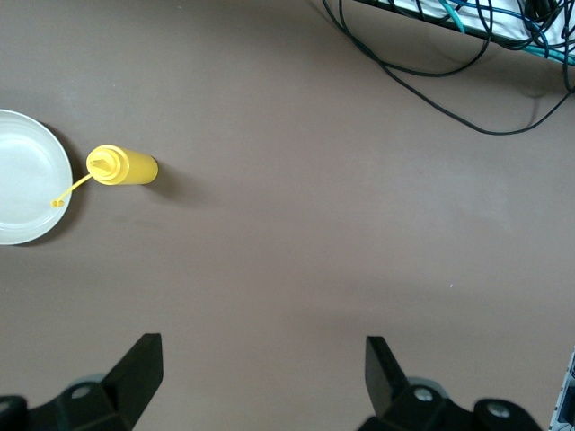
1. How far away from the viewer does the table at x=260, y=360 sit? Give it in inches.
I'd estimate 23.4 inches.
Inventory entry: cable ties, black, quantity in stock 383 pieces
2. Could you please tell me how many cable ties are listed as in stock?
The entry lists 383 pieces in stock.
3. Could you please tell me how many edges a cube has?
Twelve edges
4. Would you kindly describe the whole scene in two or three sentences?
A yellow squeeze bottle lies on its side on a plain greyish-brown surface, with its cap end next to a white round plate at the left edge. Black and blue cables are tangled in the upper right corner, and two black gripper fingers reach in from the bottom. Most of the surface in between is empty.
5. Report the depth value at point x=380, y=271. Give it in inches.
Estimated at 23.6 inches.
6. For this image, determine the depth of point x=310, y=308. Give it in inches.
Somewhere near 23.4 inches.
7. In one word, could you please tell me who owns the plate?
Unknown
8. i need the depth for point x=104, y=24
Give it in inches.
I'd estimate 20.6 inches.
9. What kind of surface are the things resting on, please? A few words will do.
A plain, smooth, greyish-brown surface
